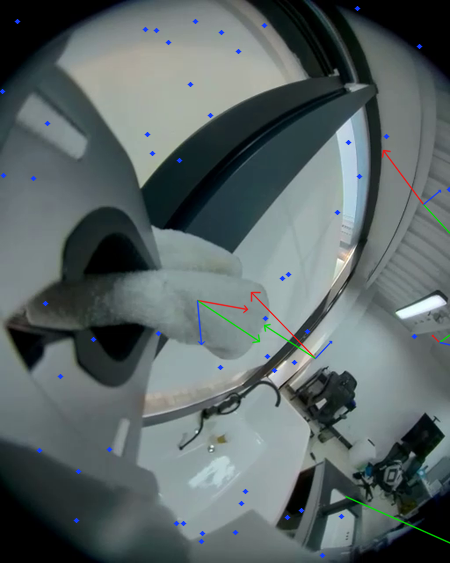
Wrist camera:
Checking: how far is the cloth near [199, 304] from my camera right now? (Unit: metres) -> Roughly 0.087 meters.
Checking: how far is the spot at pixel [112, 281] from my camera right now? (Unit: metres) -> Roughly 0.077 meters.
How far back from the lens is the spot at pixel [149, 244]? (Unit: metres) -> Roughly 0.077 meters.
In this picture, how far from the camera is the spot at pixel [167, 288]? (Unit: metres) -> Roughly 0.083 meters.
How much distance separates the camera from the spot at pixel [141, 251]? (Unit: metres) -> Roughly 0.069 meters.
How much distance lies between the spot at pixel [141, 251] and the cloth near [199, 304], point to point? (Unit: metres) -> Roughly 0.049 meters.
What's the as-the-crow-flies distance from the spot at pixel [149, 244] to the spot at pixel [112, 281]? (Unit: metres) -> Roughly 0.039 meters.
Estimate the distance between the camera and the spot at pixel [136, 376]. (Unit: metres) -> Roughly 0.054 meters.
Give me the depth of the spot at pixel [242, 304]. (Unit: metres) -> Roughly 0.097 meters.
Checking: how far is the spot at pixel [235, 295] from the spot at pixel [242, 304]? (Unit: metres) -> Roughly 0.008 meters.
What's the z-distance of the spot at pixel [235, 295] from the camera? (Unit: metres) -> Roughly 0.097 meters.
